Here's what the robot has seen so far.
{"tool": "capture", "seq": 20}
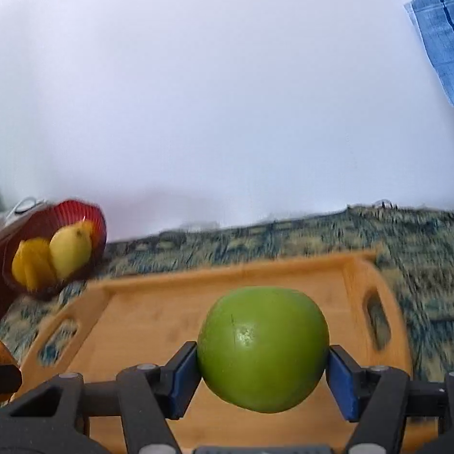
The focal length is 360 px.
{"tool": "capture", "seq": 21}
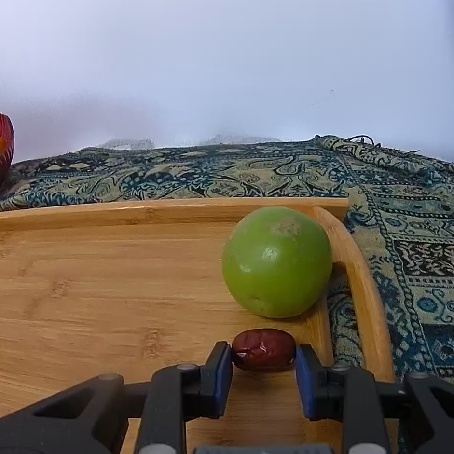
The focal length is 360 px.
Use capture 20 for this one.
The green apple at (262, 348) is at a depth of 116 mm.
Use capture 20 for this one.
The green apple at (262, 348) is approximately 48 mm in width.
